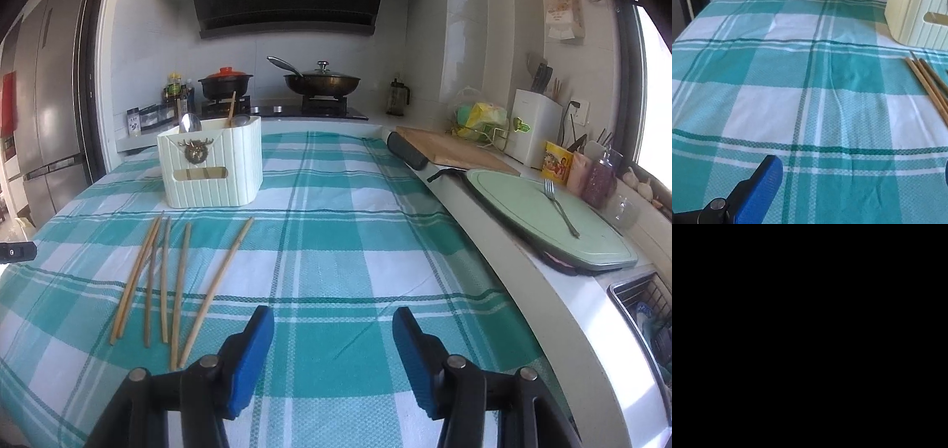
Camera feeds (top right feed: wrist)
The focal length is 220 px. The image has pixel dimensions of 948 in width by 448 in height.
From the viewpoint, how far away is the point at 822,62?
287mm

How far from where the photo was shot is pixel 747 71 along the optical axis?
27.9 cm

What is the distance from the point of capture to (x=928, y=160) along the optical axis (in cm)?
19.0

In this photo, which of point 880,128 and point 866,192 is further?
point 880,128

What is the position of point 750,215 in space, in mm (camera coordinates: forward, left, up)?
(84, 27, -43)

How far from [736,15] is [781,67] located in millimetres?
191

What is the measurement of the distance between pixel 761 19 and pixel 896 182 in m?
0.34

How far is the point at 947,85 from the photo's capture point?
24.8cm

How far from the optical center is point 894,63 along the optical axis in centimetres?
28.2

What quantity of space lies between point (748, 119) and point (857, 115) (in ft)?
0.39

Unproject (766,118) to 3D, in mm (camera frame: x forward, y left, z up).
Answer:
(233, 47, -7)

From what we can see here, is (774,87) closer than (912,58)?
Yes

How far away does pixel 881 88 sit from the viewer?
0.833 feet

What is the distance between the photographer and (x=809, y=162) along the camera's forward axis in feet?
0.66

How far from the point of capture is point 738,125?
0.747 ft

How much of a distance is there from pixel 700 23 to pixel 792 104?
0.951ft

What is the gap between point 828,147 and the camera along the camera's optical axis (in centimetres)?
20.9

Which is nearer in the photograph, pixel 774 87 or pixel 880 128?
pixel 880 128

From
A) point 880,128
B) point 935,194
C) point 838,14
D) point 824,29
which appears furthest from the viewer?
point 838,14

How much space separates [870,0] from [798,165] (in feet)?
1.24

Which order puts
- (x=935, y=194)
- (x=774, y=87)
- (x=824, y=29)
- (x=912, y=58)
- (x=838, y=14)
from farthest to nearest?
(x=838, y=14)
(x=824, y=29)
(x=912, y=58)
(x=774, y=87)
(x=935, y=194)

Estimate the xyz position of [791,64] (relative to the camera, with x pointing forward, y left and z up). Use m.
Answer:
(0.284, 0.025, 0.061)
